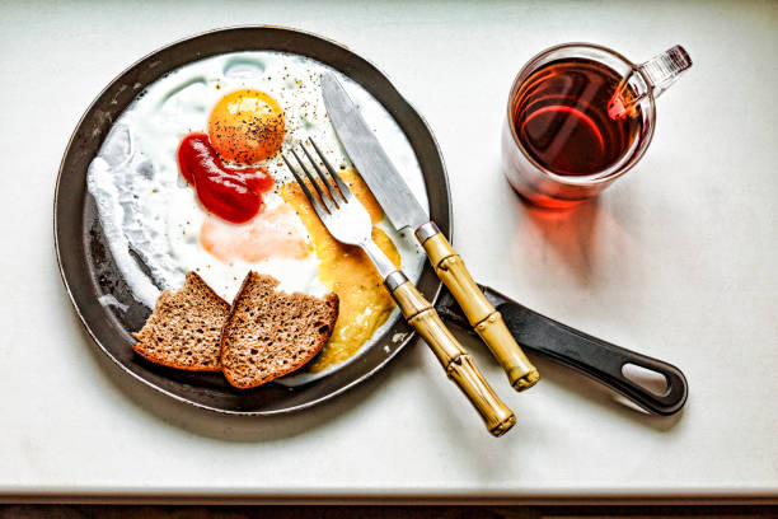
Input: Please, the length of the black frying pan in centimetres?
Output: 39.1
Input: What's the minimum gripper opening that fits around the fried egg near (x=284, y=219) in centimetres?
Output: 18.0
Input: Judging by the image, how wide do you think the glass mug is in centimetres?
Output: 8.5
